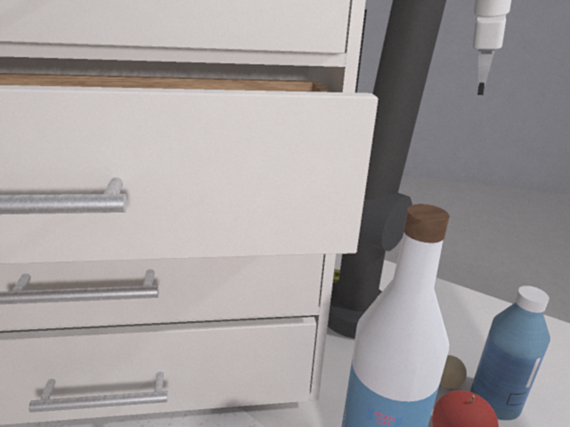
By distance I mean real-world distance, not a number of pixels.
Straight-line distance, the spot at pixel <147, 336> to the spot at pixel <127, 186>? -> 8.8 inches
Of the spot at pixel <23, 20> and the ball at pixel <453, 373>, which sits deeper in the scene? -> the ball at pixel <453, 373>
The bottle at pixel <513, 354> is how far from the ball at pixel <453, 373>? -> 3.3 inches
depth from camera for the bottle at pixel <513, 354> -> 19.6 inches
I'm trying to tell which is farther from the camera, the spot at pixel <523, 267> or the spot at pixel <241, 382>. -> the spot at pixel <523, 267>
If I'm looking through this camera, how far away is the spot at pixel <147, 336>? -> 18.1 inches
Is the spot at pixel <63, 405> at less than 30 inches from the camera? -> yep
